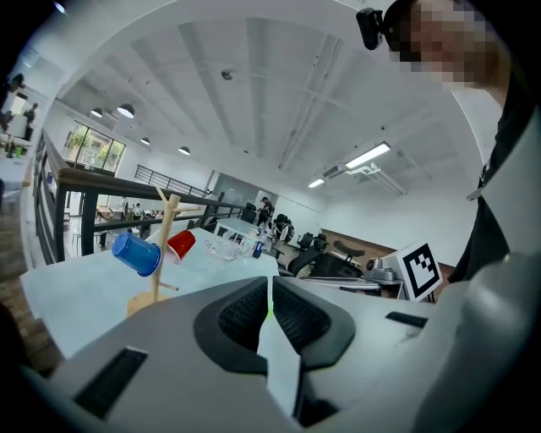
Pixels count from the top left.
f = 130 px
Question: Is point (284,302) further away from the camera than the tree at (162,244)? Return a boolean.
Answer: false

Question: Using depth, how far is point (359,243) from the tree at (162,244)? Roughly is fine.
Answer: 4.7 m

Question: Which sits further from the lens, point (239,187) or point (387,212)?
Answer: point (239,187)

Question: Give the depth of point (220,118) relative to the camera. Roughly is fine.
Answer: 3.7 m

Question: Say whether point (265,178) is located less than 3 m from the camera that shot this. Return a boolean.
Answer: false

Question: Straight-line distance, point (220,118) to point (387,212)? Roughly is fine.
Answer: 6.1 m

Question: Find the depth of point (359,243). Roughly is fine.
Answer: 3.5 m

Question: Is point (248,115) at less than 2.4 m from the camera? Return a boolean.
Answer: false

